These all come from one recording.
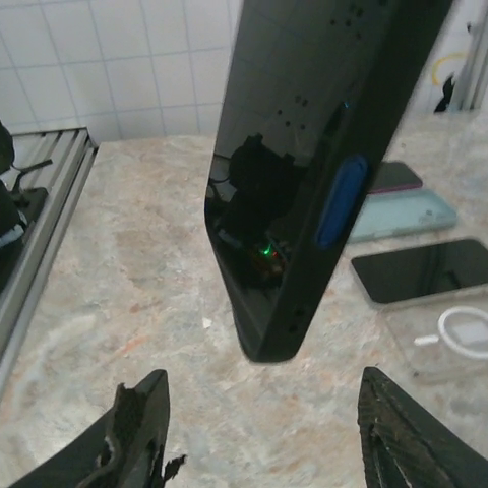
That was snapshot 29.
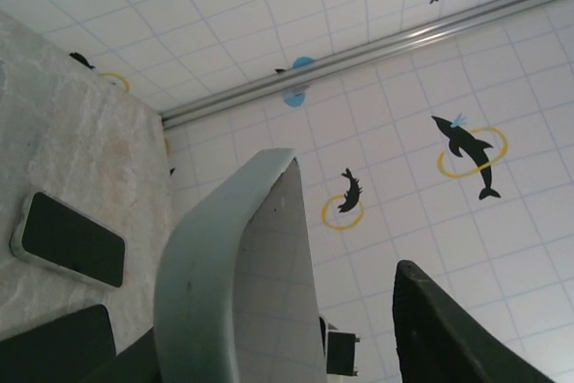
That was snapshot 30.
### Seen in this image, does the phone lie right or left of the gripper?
left

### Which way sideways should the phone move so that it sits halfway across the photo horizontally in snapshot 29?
left

